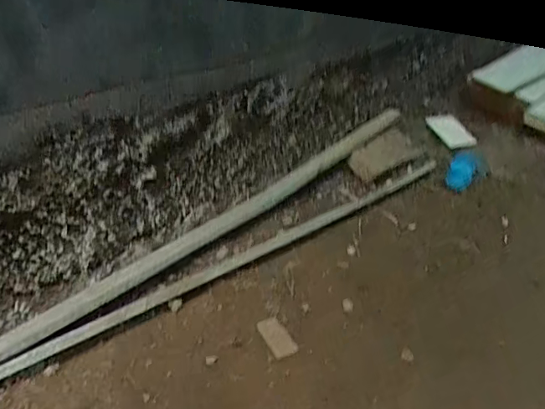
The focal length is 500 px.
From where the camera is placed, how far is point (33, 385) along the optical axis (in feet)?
2.146

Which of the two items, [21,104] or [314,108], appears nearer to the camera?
[21,104]

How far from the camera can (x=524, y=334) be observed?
2.541 feet

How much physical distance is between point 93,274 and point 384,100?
788 mm

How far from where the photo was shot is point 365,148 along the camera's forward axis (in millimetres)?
1142

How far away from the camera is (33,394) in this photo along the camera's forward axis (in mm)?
644

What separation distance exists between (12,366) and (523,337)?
0.728 metres

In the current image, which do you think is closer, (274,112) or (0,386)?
(0,386)

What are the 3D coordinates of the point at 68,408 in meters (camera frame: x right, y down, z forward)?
(-0.257, 0.257, 0.633)

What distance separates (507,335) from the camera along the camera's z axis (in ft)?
2.555

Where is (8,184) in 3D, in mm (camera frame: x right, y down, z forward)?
(-321, -24, 611)

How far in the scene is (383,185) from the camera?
1.123 metres

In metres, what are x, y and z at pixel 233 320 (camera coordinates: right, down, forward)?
(-0.061, 0.180, 0.781)

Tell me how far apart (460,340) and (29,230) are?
2.128 ft

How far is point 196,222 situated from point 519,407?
56.8 cm

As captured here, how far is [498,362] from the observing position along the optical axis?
2.430 feet

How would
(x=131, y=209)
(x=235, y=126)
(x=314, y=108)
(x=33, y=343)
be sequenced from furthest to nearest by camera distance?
1. (x=314, y=108)
2. (x=235, y=126)
3. (x=131, y=209)
4. (x=33, y=343)

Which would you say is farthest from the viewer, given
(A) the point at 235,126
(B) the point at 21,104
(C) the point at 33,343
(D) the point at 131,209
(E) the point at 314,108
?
(E) the point at 314,108

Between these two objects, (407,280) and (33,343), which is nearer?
(33,343)

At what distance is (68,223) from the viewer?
71.2 centimetres

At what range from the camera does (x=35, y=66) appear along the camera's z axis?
0.564 metres

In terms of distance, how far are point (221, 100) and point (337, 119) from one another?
0.374m

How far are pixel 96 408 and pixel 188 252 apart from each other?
28.0 cm
